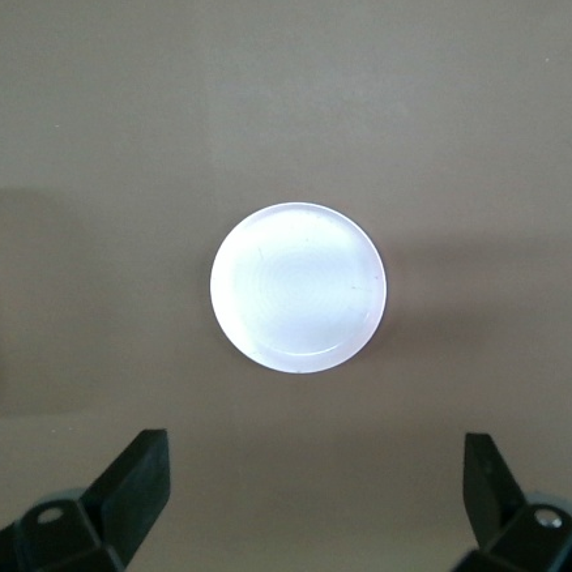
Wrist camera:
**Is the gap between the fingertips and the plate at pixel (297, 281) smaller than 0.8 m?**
Yes

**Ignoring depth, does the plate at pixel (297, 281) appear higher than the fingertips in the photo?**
Yes

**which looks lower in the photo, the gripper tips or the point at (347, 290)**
The gripper tips

